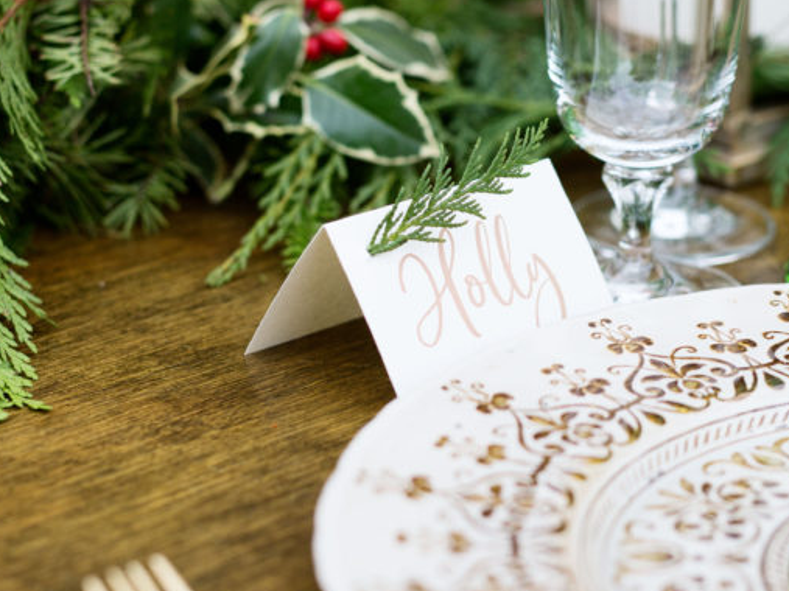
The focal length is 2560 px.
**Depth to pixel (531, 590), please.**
Around 0.533 meters.

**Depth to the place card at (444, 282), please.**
Around 0.647 meters.

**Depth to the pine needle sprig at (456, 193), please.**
Around 0.651 meters.

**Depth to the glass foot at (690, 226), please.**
Around 0.755 meters.

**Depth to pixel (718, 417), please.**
Around 0.598 meters.

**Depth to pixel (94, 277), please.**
Around 0.727 meters.

